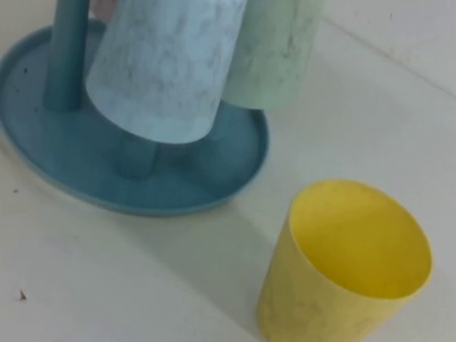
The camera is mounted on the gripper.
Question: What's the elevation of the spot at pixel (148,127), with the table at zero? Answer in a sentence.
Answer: It's 6.9cm up.

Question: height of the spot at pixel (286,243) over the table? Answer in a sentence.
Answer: Its height is 7.7cm.

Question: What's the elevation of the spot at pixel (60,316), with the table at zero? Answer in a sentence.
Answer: Its height is 0.0cm.

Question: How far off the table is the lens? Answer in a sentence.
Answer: The camera is at 31.7cm.

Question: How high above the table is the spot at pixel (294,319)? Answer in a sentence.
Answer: Its height is 4.1cm.

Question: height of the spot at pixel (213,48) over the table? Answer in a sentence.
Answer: It's 11.7cm up.

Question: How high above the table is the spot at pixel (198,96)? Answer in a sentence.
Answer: It's 9.0cm up.

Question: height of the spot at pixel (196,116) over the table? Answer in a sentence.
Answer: It's 7.7cm up.

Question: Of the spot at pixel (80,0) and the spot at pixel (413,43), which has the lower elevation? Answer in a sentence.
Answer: It's the spot at pixel (413,43).

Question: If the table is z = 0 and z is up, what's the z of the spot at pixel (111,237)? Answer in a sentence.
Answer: Its height is 0.0cm.

